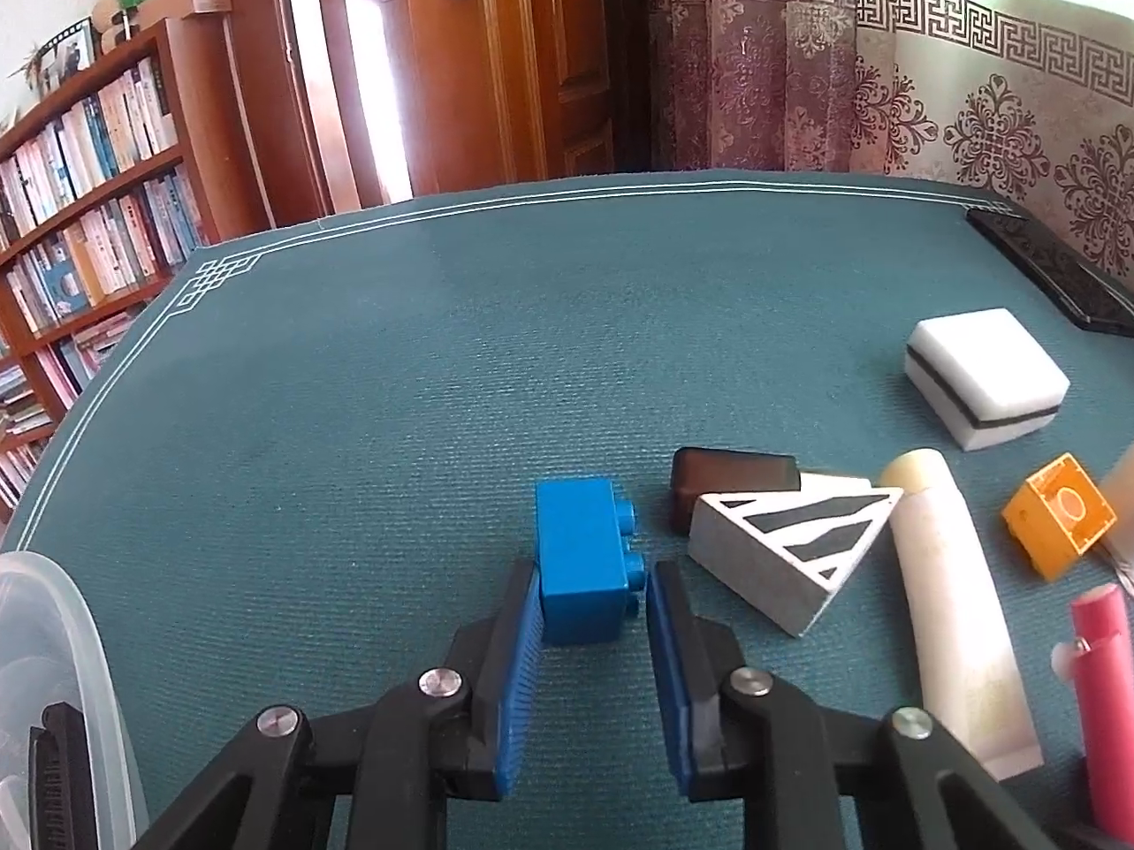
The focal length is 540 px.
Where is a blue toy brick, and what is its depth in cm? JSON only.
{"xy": [590, 576], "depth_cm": 11.4}
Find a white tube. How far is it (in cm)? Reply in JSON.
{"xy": [973, 692], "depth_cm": 9.9}
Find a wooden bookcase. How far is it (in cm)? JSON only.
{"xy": [197, 78], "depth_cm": 62.6}
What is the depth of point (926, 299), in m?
0.24
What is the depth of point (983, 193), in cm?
38.0
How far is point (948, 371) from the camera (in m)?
0.16
